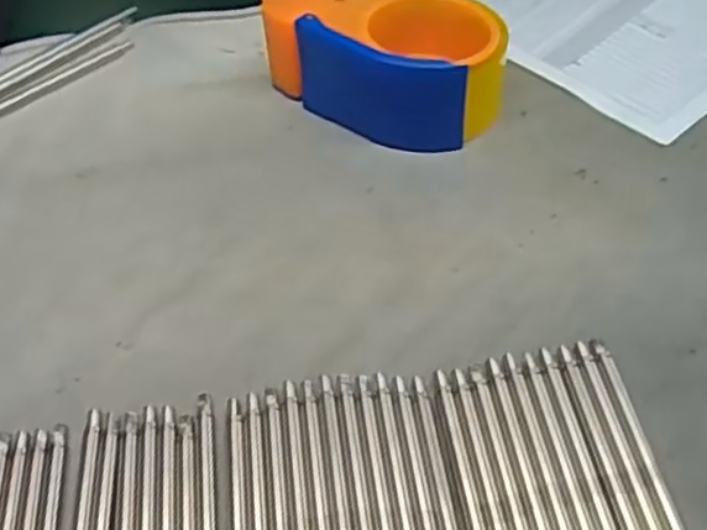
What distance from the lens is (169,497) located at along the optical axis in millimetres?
330

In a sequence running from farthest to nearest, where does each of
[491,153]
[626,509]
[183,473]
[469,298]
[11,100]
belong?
[11,100]
[491,153]
[469,298]
[183,473]
[626,509]

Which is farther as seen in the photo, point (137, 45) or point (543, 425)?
point (137, 45)

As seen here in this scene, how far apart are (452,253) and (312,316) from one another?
0.08 m

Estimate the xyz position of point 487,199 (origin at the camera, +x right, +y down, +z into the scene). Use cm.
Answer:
(7.1, -3.5, 42.2)

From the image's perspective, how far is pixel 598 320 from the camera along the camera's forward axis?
0.37 m

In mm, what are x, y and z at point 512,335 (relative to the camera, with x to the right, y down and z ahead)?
(72, 32, 367)

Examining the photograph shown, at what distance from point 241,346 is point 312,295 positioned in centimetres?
4.3

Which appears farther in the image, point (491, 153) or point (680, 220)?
point (491, 153)

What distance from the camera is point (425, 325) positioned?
1.233ft

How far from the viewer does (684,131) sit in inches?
17.65

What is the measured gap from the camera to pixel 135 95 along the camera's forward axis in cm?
51.1

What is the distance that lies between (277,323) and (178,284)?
58 mm

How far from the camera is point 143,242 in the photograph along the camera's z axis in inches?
16.85

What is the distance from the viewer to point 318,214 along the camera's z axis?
43.0cm

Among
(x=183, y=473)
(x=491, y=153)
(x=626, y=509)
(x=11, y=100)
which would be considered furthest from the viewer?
(x=11, y=100)

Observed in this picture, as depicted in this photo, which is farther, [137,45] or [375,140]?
[137,45]

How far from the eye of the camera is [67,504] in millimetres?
334

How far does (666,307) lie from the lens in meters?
0.37

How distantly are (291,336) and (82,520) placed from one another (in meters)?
0.11

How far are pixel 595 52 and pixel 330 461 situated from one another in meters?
0.32

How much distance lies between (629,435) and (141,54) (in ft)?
1.29

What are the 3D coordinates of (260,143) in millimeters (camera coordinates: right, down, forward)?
(-54, -71, 470)
